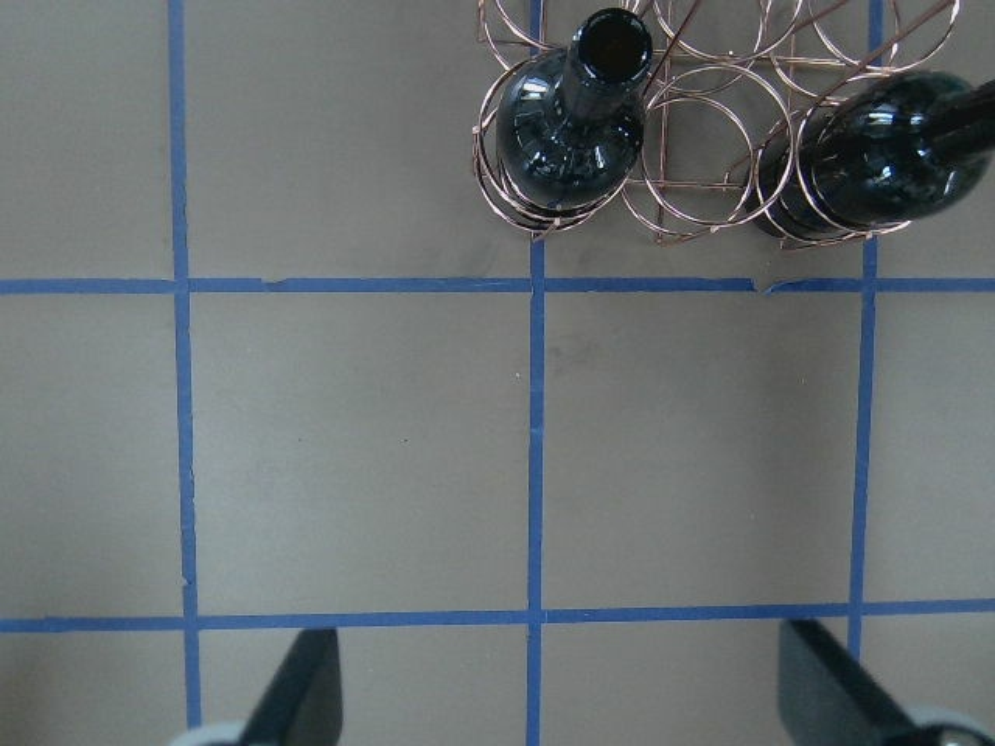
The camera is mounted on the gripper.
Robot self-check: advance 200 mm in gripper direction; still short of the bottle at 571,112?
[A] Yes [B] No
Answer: [B] No
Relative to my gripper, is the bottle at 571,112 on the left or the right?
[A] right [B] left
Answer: [A] right
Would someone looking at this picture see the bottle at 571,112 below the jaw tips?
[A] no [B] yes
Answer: [A] no
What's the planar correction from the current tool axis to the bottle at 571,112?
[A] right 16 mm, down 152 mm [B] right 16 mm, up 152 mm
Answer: [B] right 16 mm, up 152 mm
